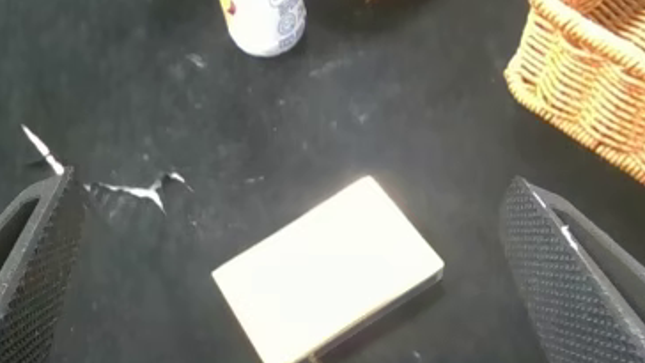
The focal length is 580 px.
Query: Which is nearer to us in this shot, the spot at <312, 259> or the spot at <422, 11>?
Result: the spot at <312, 259>
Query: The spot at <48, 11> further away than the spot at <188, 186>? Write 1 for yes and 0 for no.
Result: 1
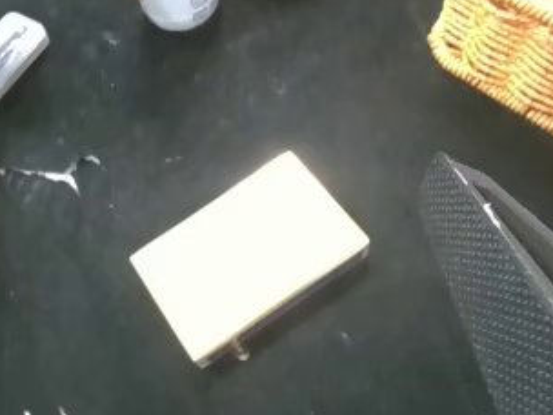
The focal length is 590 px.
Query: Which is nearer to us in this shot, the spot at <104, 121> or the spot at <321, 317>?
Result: the spot at <321, 317>
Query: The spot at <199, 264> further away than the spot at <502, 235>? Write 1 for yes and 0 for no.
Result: 1
